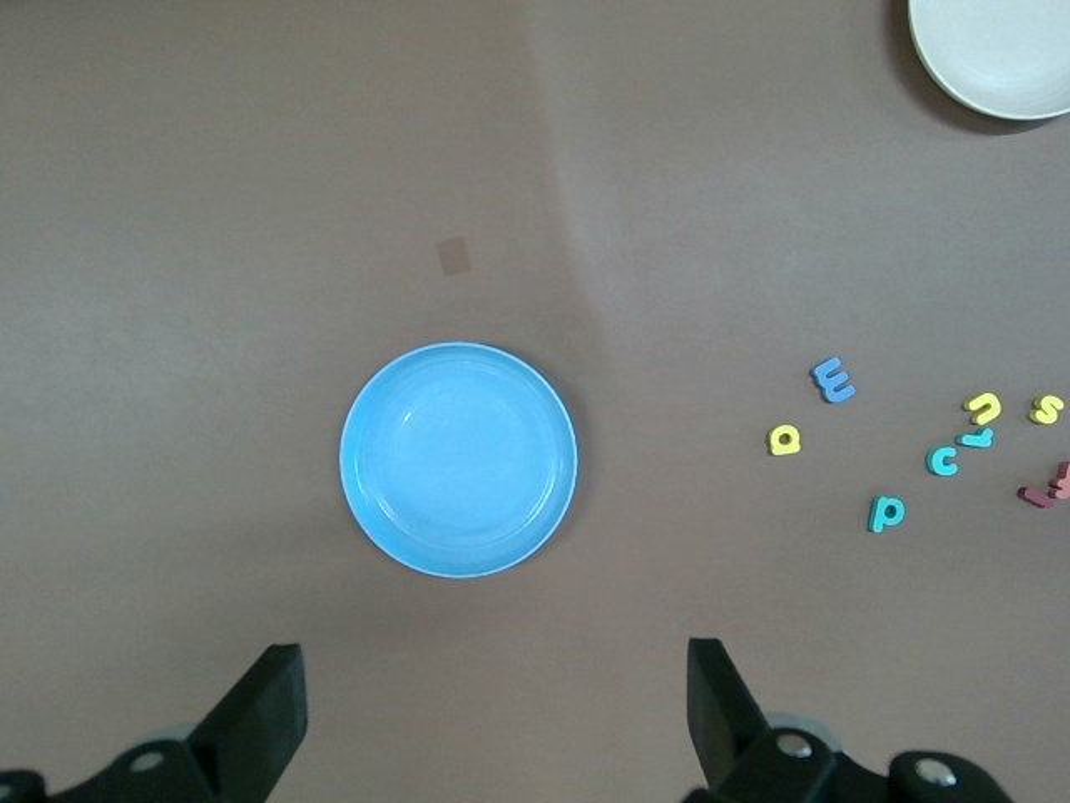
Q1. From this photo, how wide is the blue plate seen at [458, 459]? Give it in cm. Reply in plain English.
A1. For the blue plate seen at [458, 459], the width is 19.8 cm.

